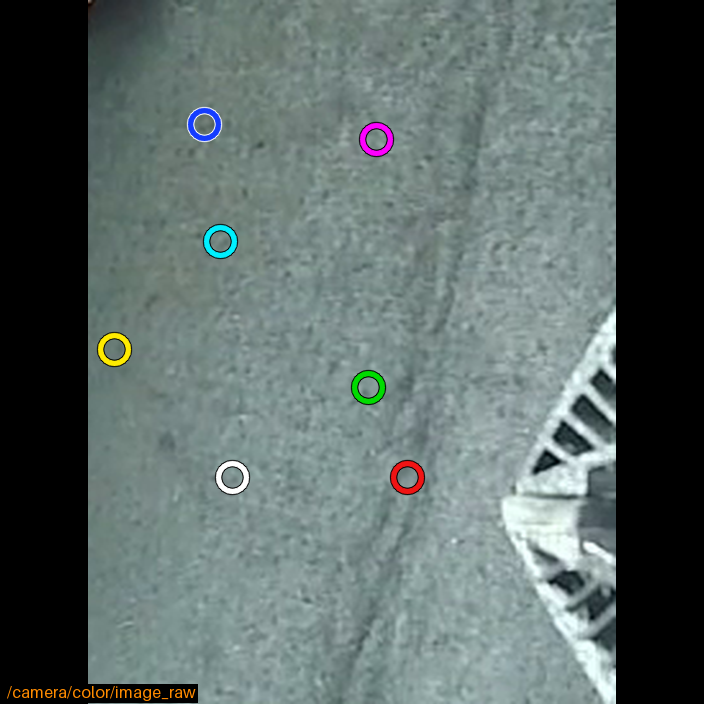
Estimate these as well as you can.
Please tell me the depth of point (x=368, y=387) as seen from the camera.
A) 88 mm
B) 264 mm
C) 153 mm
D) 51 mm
B
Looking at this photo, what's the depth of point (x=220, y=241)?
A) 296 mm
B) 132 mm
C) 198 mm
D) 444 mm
A
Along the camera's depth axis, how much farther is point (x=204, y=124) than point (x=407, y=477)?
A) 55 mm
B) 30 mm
A
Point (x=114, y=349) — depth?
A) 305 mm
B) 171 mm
A
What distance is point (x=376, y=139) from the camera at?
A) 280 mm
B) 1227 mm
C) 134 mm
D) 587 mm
A
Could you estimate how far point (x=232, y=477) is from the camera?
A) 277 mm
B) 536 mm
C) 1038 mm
A
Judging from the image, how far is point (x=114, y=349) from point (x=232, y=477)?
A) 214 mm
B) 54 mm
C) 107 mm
B
